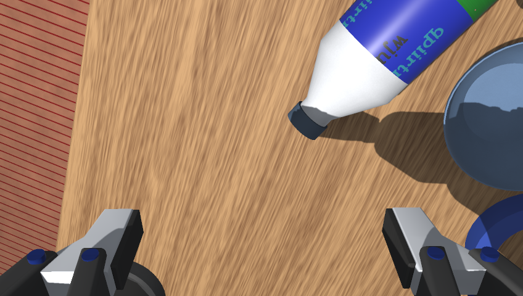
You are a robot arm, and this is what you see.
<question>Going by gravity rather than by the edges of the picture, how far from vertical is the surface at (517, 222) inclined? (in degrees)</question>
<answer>90</answer>
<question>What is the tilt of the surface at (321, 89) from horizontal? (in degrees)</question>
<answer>41</answer>
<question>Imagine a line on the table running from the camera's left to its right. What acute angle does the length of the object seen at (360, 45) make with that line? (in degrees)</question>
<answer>50</answer>
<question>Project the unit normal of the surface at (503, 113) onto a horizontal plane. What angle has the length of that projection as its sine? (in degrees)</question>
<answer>0</answer>
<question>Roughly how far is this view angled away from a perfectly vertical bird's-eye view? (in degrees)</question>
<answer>24</answer>
